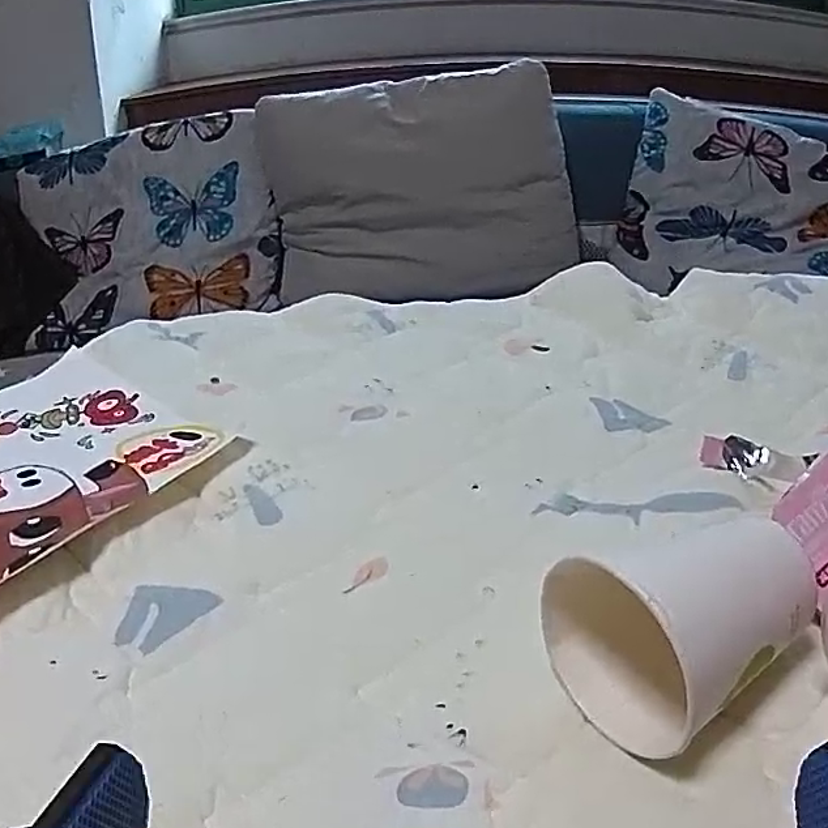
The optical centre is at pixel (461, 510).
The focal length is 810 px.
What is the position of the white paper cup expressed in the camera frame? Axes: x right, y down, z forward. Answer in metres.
(0.068, 0.035, 0.236)

